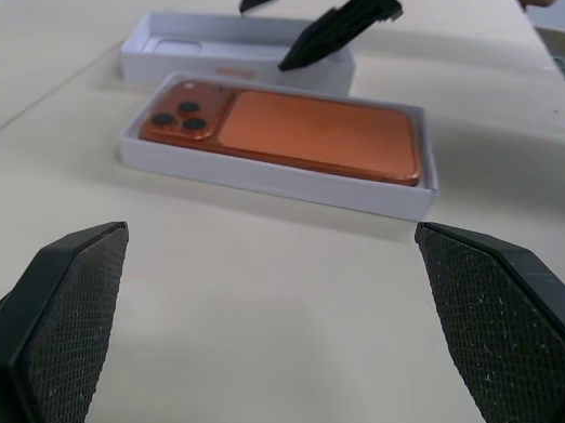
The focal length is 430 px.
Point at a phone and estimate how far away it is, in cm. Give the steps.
Pixel: (337, 137)
Edge pixels: (153, 109), (419, 149)
Apparent span = √((419 - 153)² + (149 - 109)²) = 269 px
Actual span ≈ 15.5 cm
Depth = focal length · actual span / apparent span = 430 · 15.5 / 269 = 24.8 cm
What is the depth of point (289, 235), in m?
0.211
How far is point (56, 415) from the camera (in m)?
0.063
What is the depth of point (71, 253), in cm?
7.4
